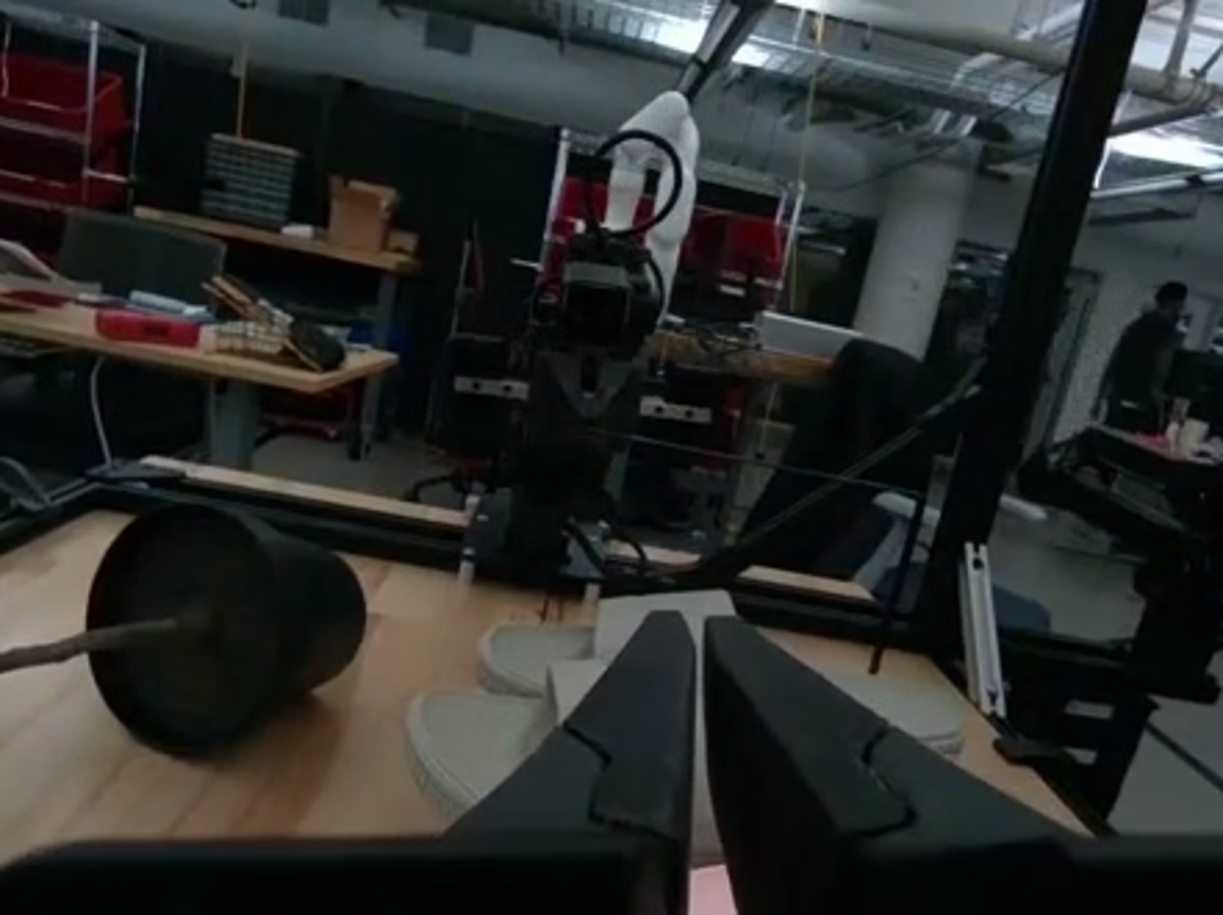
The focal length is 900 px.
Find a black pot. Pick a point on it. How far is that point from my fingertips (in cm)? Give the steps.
Where the fingertips would meet: pixel (700, 665), depth ≈ 11.0 cm
Black pot: pixel (201, 564), depth ≈ 44.9 cm
Forward = object depth − fingertip depth = 44.9 − 11.0 = 33.9 cm
Right of the fingertips ≈ -21.9 cm
Down from the fingertips ≈ 0.9 cm
Distance = √(forward² + right² + down²) = √(33.9² + (-21.9)² + 0.9²) = 40.4 cm
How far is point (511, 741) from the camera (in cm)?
38.1
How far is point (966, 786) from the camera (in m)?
0.065
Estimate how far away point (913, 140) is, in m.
4.669
